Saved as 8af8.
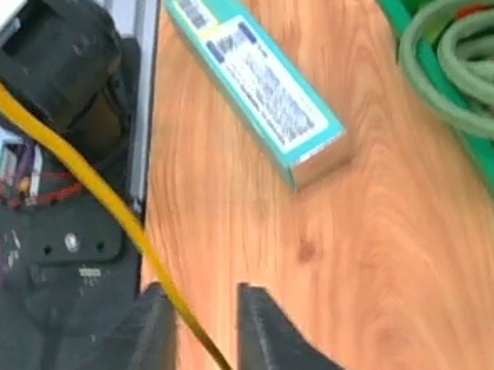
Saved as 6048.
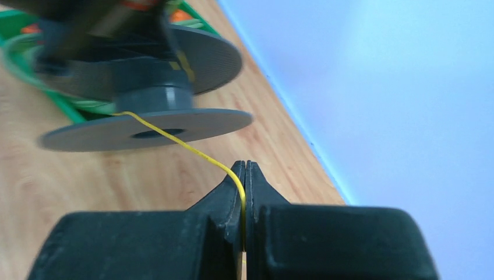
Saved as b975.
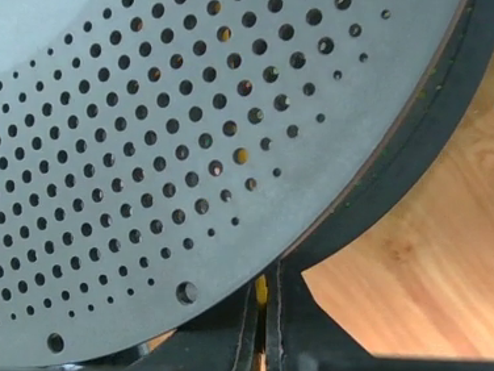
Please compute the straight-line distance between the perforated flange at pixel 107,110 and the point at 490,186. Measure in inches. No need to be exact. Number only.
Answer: 15
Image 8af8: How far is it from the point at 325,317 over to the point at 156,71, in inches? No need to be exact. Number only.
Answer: 10
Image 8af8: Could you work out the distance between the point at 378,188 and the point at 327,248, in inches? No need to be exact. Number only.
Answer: 2
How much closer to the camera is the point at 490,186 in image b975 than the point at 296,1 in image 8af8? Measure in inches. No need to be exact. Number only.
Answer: 7
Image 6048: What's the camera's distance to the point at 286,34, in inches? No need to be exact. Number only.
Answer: 25
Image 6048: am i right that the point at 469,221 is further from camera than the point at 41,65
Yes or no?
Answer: Yes.
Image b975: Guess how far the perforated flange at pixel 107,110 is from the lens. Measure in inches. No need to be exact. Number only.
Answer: 4
